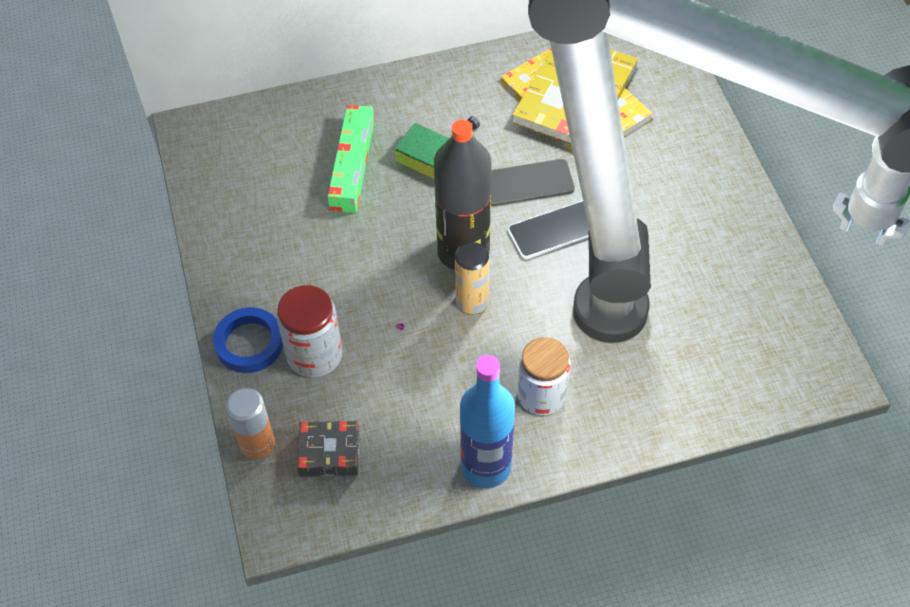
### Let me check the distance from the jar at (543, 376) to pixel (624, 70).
0.70 m

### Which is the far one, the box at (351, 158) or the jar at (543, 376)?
the box

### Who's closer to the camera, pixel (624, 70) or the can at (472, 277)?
the can at (472, 277)

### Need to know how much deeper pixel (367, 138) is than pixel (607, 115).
0.60 m

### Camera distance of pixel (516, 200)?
2.13 m

